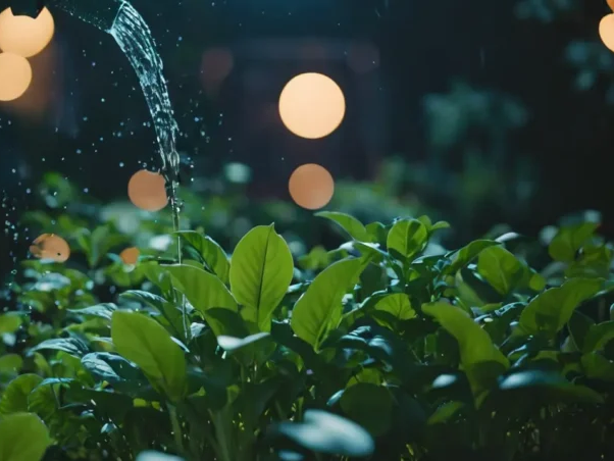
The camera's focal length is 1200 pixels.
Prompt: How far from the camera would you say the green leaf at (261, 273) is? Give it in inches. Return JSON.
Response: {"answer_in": 34.0}

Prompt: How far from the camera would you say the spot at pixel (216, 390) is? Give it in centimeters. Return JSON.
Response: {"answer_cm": 81.5}

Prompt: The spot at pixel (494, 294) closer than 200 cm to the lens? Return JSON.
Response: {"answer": true}

